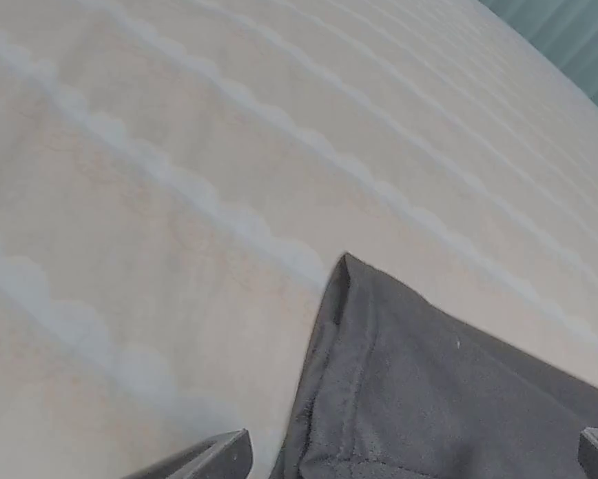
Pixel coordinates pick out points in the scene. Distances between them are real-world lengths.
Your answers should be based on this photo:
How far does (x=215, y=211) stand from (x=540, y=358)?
20.0 centimetres

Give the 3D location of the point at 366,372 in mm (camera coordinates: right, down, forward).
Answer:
(24, 51, 132)

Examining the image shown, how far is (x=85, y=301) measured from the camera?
0.127m

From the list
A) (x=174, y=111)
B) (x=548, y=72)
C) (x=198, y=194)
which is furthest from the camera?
(x=548, y=72)

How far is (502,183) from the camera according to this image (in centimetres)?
27.3

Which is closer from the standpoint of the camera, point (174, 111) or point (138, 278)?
point (138, 278)

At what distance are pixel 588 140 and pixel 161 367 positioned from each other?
76.1cm

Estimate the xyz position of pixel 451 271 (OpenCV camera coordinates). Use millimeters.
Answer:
(87, 18, 193)

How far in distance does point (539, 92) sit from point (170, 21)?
2.048ft

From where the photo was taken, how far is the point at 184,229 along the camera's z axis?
157 millimetres

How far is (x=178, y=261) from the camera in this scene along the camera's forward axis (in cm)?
14.8

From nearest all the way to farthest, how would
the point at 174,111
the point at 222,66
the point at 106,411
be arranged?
the point at 106,411 < the point at 174,111 < the point at 222,66

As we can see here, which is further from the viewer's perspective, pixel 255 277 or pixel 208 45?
pixel 208 45

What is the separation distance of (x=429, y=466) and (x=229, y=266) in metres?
0.113

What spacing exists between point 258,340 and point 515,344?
14.6 centimetres

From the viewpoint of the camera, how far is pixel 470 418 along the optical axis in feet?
0.426

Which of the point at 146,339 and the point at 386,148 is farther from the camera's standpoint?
the point at 386,148

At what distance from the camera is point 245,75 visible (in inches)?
9.08

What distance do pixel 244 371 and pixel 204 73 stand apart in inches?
7.01

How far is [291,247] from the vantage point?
0.169 metres

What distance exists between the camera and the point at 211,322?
0.453 feet

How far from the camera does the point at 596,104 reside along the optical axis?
44.48 inches

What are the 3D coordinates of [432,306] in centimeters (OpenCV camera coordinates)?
(6.5, 3.3, 16.8)
